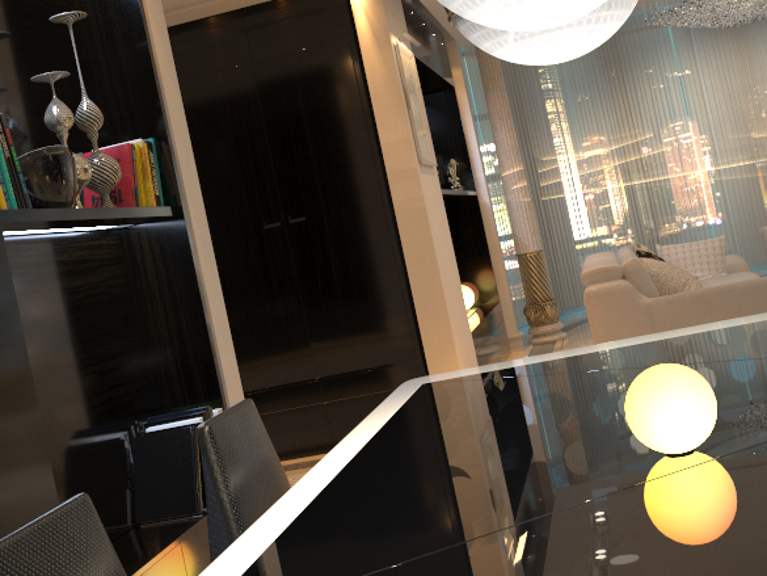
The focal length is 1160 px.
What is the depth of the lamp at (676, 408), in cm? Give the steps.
Endpoints: (624, 408), (717, 408)
True span ≈ 13.0 cm
Apparent span = 717 - 624 = 93 px
Distance from the camera = focal length · true span / apparent span = 1160 · 13.0 / 93 = 162.2 cm
